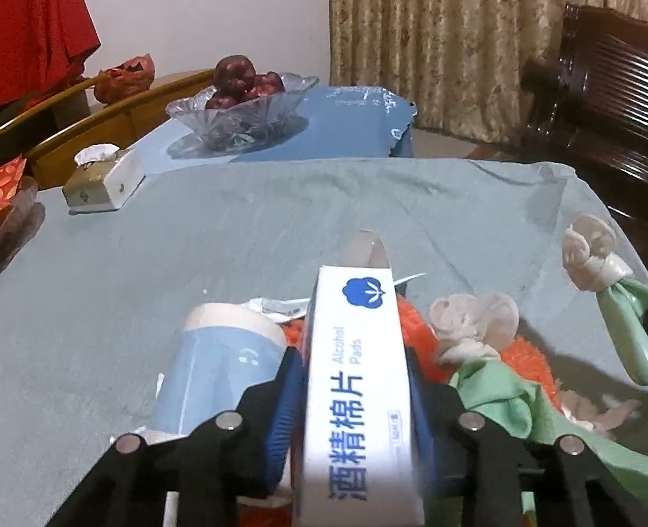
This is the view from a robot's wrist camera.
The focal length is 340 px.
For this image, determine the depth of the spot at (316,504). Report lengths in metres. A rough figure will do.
0.07 metres
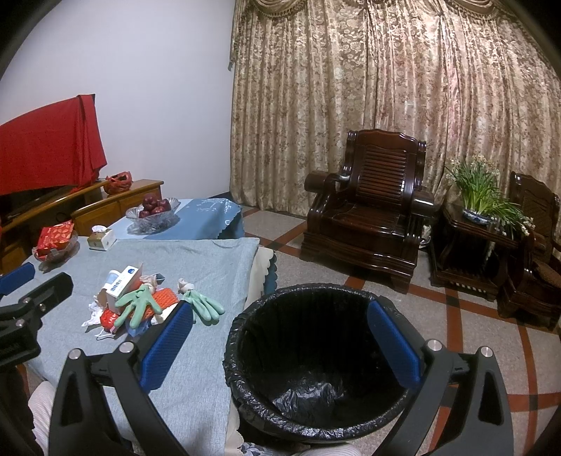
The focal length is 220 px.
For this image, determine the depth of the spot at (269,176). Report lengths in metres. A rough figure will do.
2.47 metres
